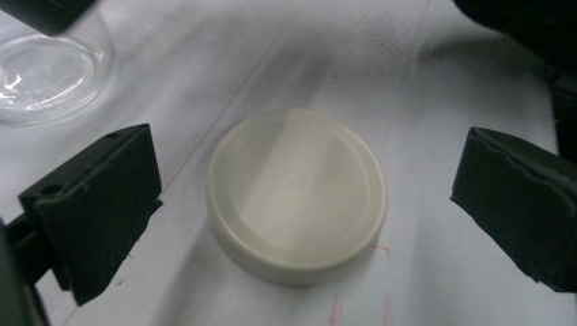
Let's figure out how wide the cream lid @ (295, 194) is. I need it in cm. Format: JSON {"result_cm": 7.8}
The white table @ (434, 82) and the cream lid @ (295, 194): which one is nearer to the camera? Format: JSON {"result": "cream lid"}
